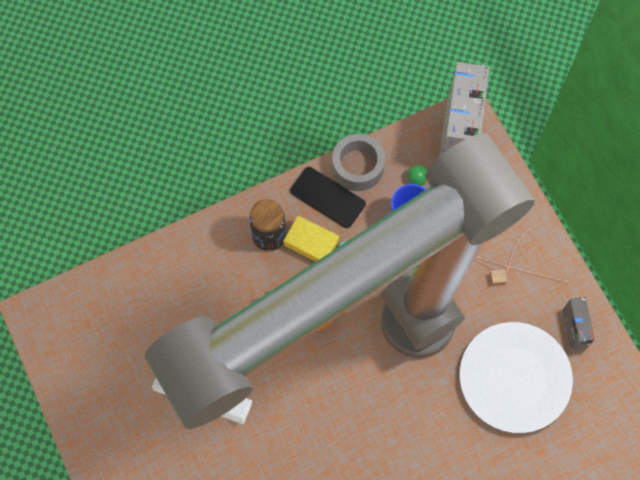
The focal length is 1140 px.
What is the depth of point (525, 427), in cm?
214.3
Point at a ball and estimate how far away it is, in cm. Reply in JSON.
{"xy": [417, 175], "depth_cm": 229.1}
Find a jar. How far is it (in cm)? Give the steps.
Location: (267, 225)
Opposite edges: (250, 225), (285, 225)
Span in pixels = 285 - 250 = 35 px
Actual span: about 6.8 cm
Depth = focal length * actual span / span in pixels = 1140 * 6.8 / 35 = 221.5 cm
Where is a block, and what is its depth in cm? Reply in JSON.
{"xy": [498, 278], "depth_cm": 223.6}
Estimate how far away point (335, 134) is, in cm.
313.6
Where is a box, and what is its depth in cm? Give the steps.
Location: (578, 324)
Opposite edges: (572, 298), (583, 349)
Span in pixels = sqrt((583 - 572)^2 + (349 - 298)^2) = 52 px
Actual span: about 10.0 cm
Depth = focal length * actual span / span in pixels = 1140 * 10.0 / 52 = 219.2 cm
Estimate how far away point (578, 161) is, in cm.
279.9
